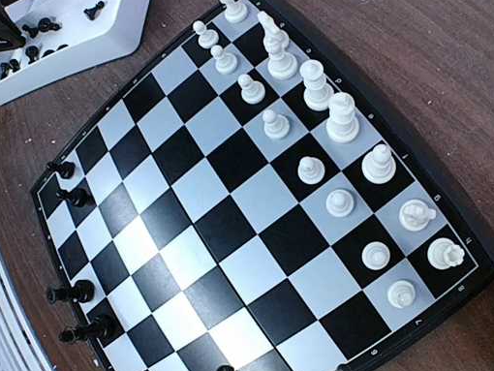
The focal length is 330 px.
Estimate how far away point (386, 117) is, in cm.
18.9
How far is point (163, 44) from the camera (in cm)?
25.7
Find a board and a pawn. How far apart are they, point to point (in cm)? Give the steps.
Board: pixel (218, 260), depth: about 20.3 cm
Pawn: pixel (276, 123), depth: about 19.3 cm
Difference across the image: about 9.1 cm
Depth difference = 20.3 - 19.3 = 1.0 cm
Distance = sqrt(difference across the image^2 + depth difference^2) = sqrt(9.1^2 + 1.0^2) = 9.2 cm
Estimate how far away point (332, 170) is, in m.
0.192
